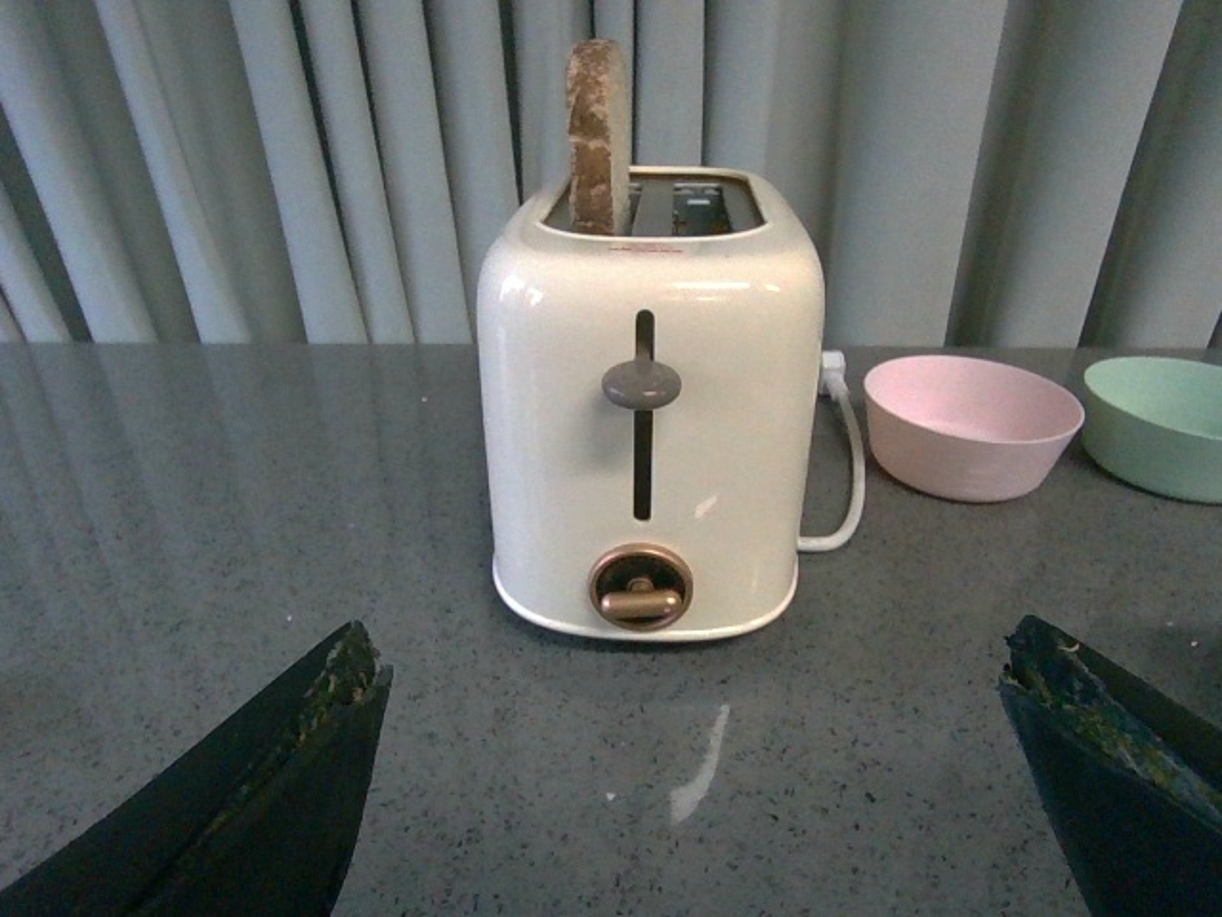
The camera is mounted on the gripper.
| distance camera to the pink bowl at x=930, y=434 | 15 inches |
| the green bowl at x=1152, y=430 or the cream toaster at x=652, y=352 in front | The cream toaster |
